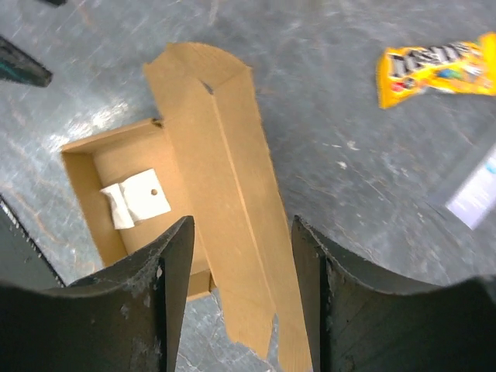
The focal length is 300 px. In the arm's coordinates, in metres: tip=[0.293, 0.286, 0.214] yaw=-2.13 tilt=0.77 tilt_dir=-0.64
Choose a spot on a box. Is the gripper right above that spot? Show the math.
Box: pixel (207, 153)
Going straight down, the gripper lands at: (234, 199)
Error right in the image ≈ -0.020 m
Error up in the image ≈ 0.034 m
Image right, in the arm's axes = (cos(yaw), sin(yaw)) = (cos(-2.13), sin(-2.13)) = (-0.531, -0.848)
Image up, in the arm's axes = (-sin(yaw), cos(yaw)) = (0.848, -0.531)
Move = error right × image right + error up × image up = -0.020 × (-0.531, -0.848) + 0.034 × (0.848, -0.531) = (0.039, -0.001) m
Goal = tip + move = (0.293, 0.286) + (0.039, -0.001) = (0.332, 0.285) m
Length of the move = √(0.039² + (-0.001)²) = 0.039 m
Lined up (within 0.02 m)? 0.039 ≥ 0.02, so no
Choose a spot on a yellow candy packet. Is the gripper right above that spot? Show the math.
Yellow candy packet: pixel (460, 66)
Going straight down, the gripper lands at: (234, 199)
Error right in the image ≈ 0.238 m
Error up in the image ≈ 0.121 m
Image right, in the arm's axes = (cos(yaw), sin(yaw)) = (cos(-2.13), sin(-2.13)) = (-0.531, -0.848)
Image up, in the arm's axes = (-sin(yaw), cos(yaw)) = (0.848, -0.531)
Move = error right × image right + error up × image up = 0.238 × (-0.531, -0.848) + 0.121 × (0.848, -0.531) = (-0.024, -0.266) m
Goal = tip + move = (0.293, 0.286) + (-0.024, -0.266) = (0.269, 0.020) m
Length of the move = √((-0.024)² + (-0.266)²) = 0.267 m
Lined up (within 0.02 m)? 0.267 ≥ 0.02, so no
